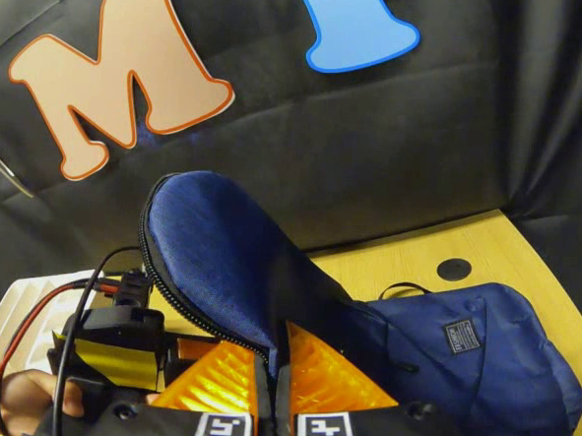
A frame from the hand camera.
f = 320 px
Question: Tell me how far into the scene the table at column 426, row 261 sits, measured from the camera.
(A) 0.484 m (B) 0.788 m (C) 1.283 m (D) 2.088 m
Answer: (A)

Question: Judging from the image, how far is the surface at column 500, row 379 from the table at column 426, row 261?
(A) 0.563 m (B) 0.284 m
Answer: (B)

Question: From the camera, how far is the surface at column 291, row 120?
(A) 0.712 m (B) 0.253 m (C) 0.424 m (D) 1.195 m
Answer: (C)

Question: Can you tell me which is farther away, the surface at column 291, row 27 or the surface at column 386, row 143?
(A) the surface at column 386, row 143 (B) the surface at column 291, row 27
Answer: (A)

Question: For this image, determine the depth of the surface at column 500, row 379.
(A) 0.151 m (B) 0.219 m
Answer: (B)

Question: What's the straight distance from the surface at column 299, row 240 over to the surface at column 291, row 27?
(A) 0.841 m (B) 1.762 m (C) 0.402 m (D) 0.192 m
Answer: (C)

